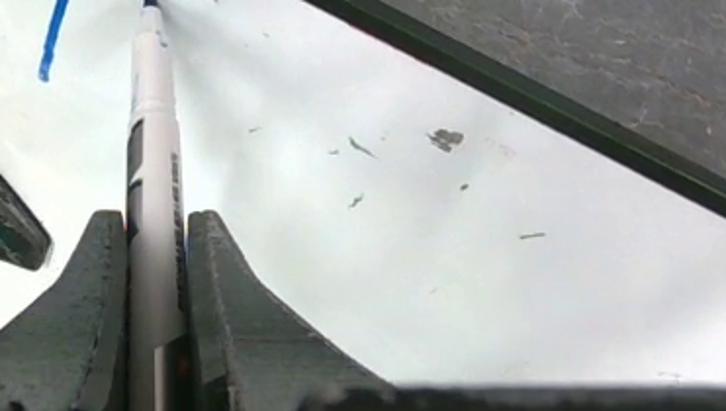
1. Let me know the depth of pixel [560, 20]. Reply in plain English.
Relative to the camera, pixel [560, 20] sits at a depth of 36.6 centimetres.
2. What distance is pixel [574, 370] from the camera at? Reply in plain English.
In this image, the depth of pixel [574, 370] is roughly 22.3 centimetres.
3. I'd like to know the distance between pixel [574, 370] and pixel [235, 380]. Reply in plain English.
The vector from pixel [574, 370] to pixel [235, 380] has a length of 15.8 centimetres.
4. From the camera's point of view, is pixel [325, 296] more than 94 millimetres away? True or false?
true
